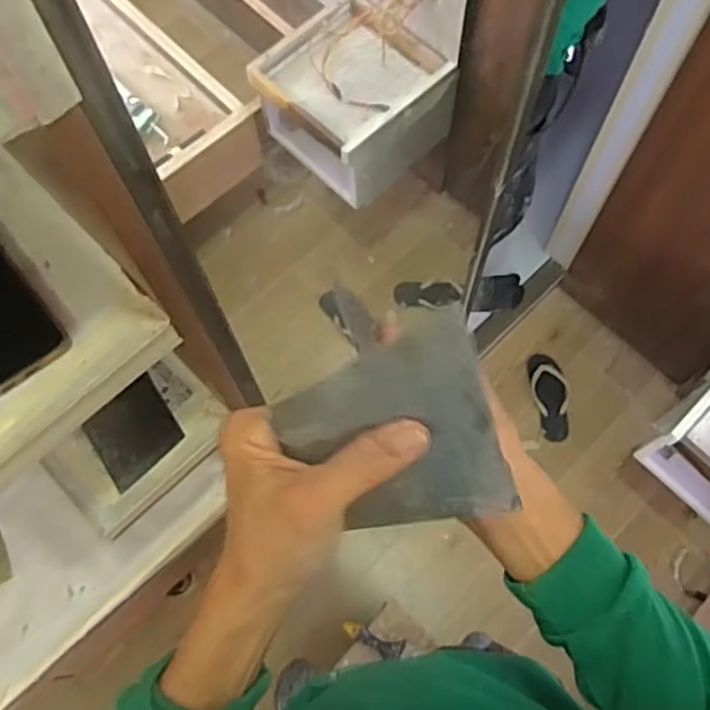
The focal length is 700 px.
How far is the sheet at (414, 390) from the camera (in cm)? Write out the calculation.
Edges: (402, 312), (464, 520)
Real size ~ 10.1 cm
Apparent size = sqrt((464 - 402)**2 + (520 - 312)**2) = 217 px
Depth = focal length * real size / apparent size = 700 * 10.1 / 217 = 32.6 cm
